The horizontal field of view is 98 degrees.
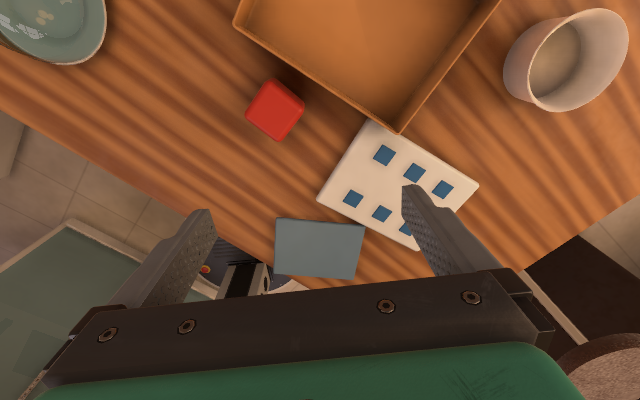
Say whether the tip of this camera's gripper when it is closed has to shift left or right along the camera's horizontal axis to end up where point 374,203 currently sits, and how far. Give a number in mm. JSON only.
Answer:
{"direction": "right", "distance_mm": 99}

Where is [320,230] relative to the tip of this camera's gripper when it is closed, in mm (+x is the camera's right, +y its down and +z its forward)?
(9, 47, 329)

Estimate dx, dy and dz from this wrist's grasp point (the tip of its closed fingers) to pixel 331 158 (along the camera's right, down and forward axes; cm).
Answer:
(2.6, -7.2, 27.3)

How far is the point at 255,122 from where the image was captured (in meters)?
0.36

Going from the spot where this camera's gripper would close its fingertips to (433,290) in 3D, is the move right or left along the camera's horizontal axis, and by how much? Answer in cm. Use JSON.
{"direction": "right", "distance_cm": 3.7}

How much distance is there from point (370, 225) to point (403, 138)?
157 millimetres

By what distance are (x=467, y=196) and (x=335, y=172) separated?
222 millimetres

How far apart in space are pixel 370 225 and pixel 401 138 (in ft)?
0.52

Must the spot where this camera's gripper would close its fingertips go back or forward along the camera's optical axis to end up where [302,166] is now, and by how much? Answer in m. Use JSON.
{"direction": "forward", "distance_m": 0.280}

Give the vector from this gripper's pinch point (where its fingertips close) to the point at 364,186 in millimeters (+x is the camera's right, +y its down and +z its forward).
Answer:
(79, -29, 284)

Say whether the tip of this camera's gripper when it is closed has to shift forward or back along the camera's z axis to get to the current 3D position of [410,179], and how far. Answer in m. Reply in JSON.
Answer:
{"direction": "forward", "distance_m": 0.275}

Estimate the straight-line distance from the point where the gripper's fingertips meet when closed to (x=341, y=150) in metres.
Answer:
0.28

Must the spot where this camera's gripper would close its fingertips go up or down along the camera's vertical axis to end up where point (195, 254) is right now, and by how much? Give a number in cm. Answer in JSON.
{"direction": "down", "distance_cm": 2.0}

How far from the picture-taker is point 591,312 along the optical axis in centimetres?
131.0

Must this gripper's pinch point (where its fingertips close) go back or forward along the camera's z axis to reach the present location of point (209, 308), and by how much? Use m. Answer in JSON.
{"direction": "back", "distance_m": 0.089}

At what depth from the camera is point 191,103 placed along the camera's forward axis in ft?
1.30

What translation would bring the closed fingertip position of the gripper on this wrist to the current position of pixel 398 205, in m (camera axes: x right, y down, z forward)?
(0.139, 0.002, 0.301)

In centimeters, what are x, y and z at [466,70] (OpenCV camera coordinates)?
(19.9, -17.6, 37.9)

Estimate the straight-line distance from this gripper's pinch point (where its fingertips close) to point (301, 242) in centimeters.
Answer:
35.0

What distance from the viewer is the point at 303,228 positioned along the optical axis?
492 millimetres
